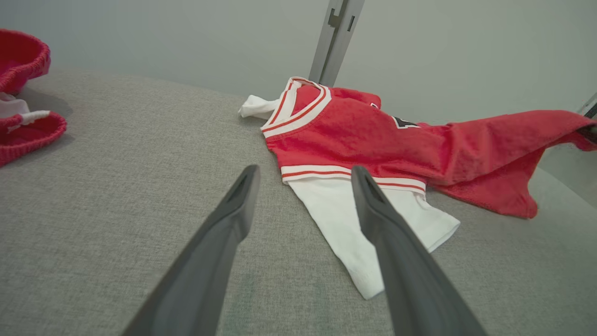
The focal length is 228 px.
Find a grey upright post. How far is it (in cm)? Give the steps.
Location: (333, 37)
Edges: (320, 33), (348, 44)
Apparent span = √((348 - 320)² + (44 - 33)²) = 30 px
Physical span ≈ 8.1 cm
Depth = focal length · physical span / apparent span = 228 · 8.1 / 30 = 61.6 cm
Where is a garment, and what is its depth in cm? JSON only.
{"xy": [373, 140], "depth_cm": 24.6}
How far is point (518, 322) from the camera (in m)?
0.174
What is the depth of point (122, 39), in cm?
53.4
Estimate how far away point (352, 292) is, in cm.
16.1
